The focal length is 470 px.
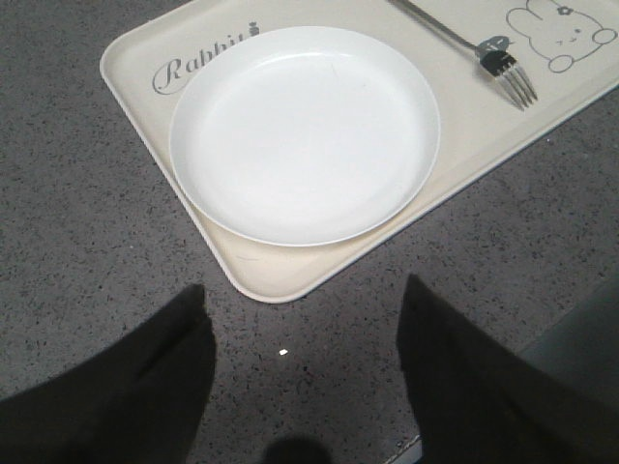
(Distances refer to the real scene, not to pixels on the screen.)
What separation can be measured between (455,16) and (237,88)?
0.601 ft

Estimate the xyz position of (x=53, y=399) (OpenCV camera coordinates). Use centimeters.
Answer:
(-3.7, 2.7, 6.9)

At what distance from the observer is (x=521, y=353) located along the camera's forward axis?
0.260m

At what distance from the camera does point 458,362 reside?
0.285 feet

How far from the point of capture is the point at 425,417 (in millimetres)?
103

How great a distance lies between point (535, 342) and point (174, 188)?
0.236 meters

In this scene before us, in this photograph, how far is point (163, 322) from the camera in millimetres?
94

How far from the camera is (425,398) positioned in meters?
0.103

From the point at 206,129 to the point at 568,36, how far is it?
281 mm

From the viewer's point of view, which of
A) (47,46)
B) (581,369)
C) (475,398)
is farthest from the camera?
(47,46)

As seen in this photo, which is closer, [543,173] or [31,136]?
[543,173]

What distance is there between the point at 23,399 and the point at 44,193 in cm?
30.4

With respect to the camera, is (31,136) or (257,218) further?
(31,136)

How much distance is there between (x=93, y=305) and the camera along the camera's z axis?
292 mm

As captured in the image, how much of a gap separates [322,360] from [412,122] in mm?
171

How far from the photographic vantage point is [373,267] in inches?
11.40

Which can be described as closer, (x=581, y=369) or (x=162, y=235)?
(x=581, y=369)

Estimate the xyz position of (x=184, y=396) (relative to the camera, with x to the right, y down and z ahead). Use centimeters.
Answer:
(-2.5, 3.7, 9.4)

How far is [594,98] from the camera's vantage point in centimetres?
33.2

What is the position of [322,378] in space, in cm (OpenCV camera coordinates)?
(0.7, 9.2, 26.2)

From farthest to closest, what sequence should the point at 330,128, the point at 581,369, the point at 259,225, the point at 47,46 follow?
the point at 47,46 → the point at 330,128 → the point at 259,225 → the point at 581,369

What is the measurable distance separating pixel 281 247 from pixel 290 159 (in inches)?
2.61

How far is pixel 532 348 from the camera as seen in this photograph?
0.261 metres
